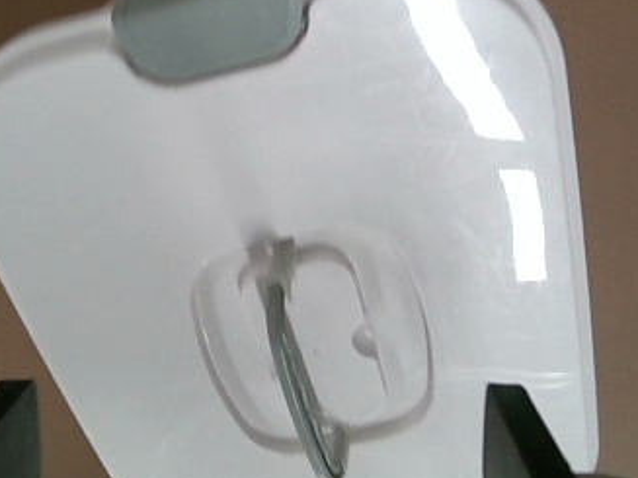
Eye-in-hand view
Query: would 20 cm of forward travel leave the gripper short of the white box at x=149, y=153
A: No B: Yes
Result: A: No
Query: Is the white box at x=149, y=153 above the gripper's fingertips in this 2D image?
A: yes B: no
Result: A: yes
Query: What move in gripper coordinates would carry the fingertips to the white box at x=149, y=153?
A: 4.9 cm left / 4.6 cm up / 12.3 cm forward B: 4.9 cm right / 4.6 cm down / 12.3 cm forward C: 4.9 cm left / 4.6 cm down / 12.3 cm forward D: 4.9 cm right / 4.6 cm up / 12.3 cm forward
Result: A: 4.9 cm left / 4.6 cm up / 12.3 cm forward
